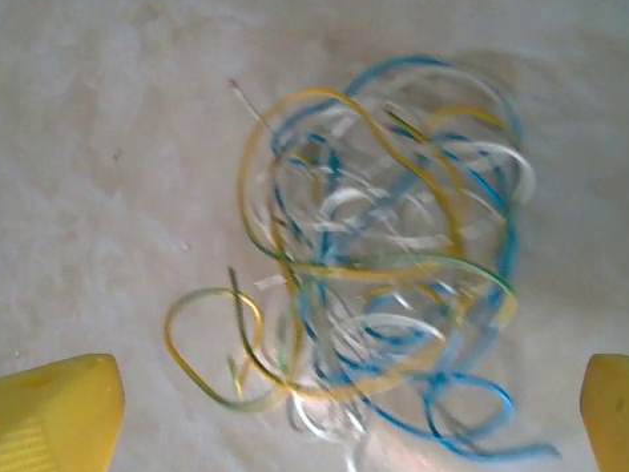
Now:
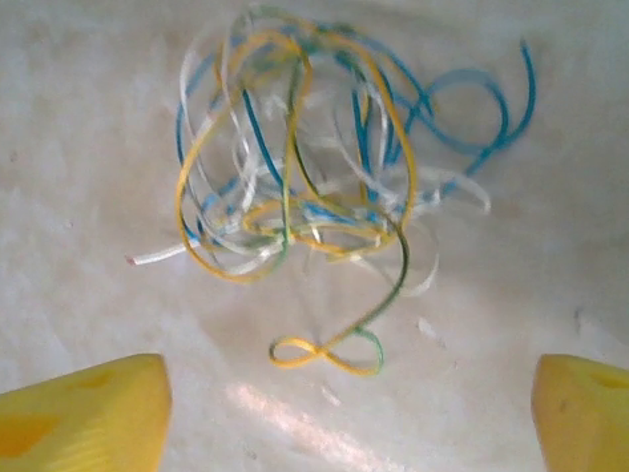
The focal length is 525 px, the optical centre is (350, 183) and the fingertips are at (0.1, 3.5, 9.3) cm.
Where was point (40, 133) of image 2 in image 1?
[152, 132]
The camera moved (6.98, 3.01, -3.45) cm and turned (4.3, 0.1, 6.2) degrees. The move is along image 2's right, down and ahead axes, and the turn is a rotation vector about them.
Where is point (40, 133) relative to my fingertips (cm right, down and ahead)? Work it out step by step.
Same point in image 1: (152, 132)
Lens distortion: small
Without the rotation = (152, 132) rotated by (-4.3, -0.1, -6.2) degrees = (149, 193)
Parallax in x = 149 − 40 = 109 px
Pixels from centre = 149 − 350 = -201 px
Depth = (focal length × move right − pixels from centre × move ahead) / parallax = (525 × 6.98 − (-201) × (-3.45)) / 109 = (3664.5 − 693.45) / 109 = 2971.05 / 109 = 27.3 cm
Right of the camera = (x − centre x) × depth / focal length = (40 − 350) × 27.3 / 525 = -16.1 cm
Down from the camera = (y − centre y) × depth / focal length = (133 − 183) × 27.3 / 525 = -2.6 cm
Offset = (right, down, depth) − fingertips = (-16.1, -2.6, 27.3) − (0.1, 3.5, 9.3) = (-16.2, -6.1, 18.0) cm
If I closed now, would that point be between the fingertips? no
